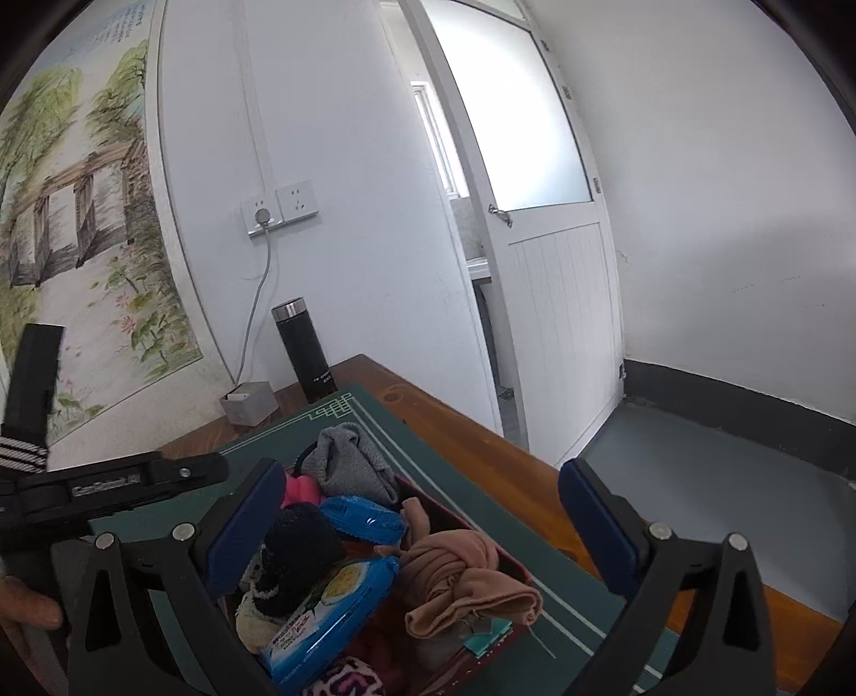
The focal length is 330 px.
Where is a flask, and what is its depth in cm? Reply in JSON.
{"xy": [305, 351], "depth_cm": 59.3}
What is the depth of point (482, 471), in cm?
32.3
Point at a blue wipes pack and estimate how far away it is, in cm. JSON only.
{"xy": [332, 611], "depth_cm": 11.9}
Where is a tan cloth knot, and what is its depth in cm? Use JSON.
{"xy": [460, 579], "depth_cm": 14.4}
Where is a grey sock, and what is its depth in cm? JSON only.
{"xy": [351, 463], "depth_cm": 24.1}
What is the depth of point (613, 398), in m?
1.39
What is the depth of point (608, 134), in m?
0.94
